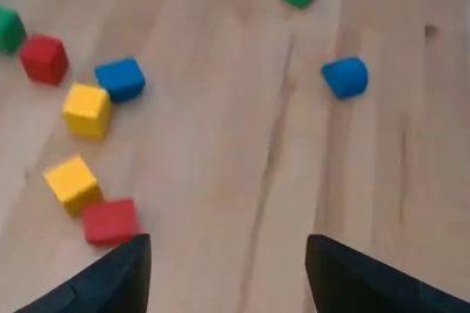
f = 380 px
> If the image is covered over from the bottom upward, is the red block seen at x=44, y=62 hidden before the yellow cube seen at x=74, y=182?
no
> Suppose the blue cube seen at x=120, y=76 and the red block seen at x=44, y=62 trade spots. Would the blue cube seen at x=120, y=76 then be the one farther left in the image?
yes
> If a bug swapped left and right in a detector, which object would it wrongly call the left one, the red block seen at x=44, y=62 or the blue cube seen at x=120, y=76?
the blue cube
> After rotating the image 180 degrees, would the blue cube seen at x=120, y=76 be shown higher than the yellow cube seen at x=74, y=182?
no
